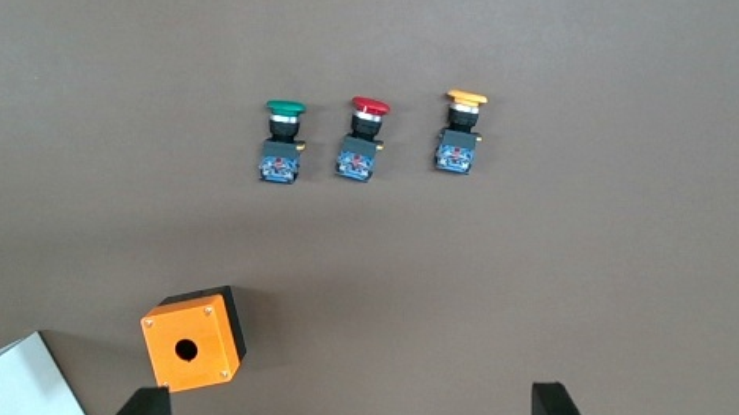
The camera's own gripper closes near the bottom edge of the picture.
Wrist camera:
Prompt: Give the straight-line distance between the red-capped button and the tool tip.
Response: 17.2 inches.

